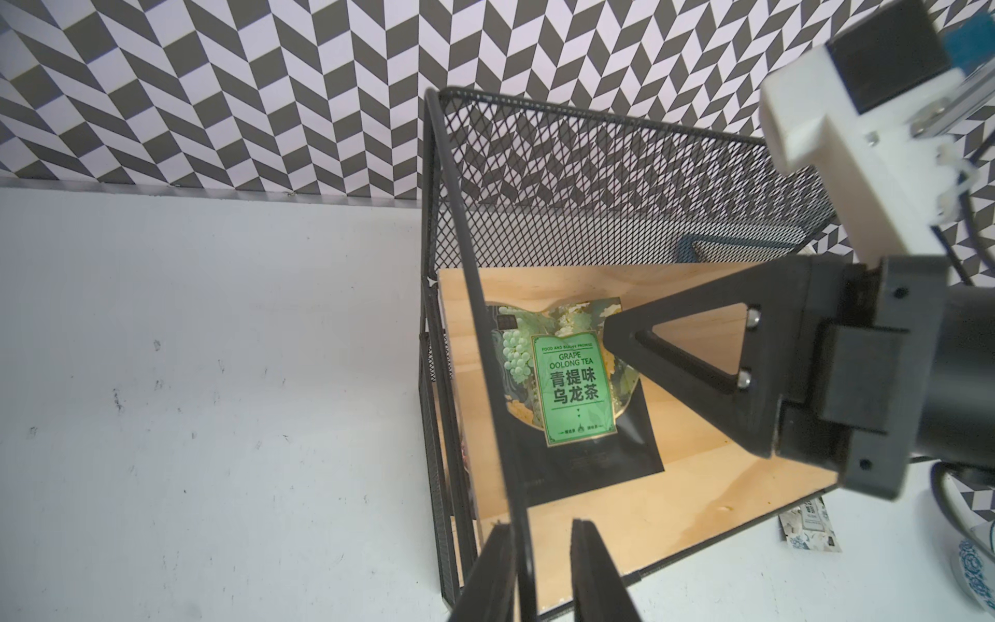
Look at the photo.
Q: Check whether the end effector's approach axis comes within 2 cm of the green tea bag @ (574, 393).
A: No
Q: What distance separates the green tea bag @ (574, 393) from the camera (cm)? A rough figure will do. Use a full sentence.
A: The range from the camera to the green tea bag @ (574, 393) is 17 cm.
